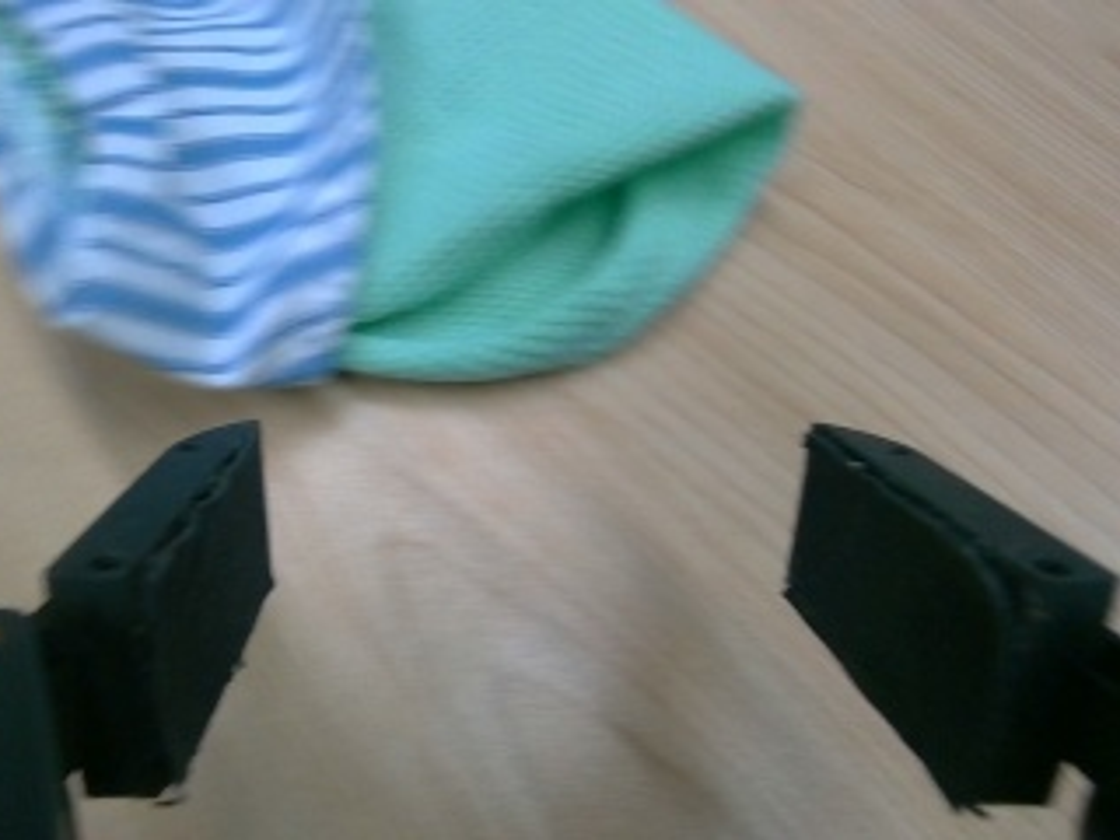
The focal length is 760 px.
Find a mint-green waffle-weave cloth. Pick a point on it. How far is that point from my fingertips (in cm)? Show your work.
Where the fingertips would meet: pixel (523, 478), depth ≈ 11.2 cm
Mint-green waffle-weave cloth: pixel (586, 127), depth ≈ 14.7 cm
Ahead = object depth − fingertip depth = 14.7 − 11.2 = 3.5 cm
Right of the fingertips ≈ 1.5 cm
Down from the fingertips ≈ -6.5 cm
Straight-line distance = √(ahead² + right² + down²) = √(3.5² + 1.5² + (-6.5)²) = 7.5 cm
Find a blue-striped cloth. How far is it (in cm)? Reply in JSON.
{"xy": [173, 120], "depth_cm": 13.5}
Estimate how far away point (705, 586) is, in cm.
12.6
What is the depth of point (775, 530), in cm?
13.1
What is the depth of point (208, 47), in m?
0.147
